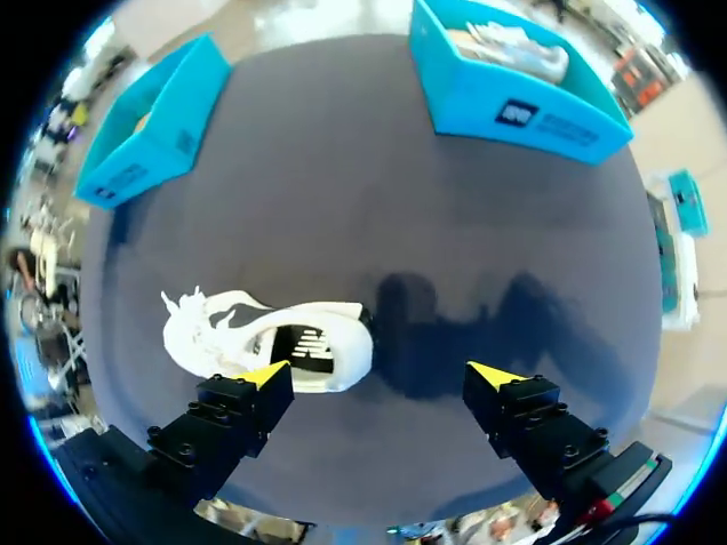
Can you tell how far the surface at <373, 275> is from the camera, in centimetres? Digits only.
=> 28.3
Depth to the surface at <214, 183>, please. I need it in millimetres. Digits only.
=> 309
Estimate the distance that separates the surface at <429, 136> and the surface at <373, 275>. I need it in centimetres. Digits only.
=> 21.7
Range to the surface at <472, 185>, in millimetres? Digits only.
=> 288
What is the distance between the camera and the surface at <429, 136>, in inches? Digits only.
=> 11.7
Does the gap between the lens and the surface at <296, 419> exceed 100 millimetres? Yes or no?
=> yes
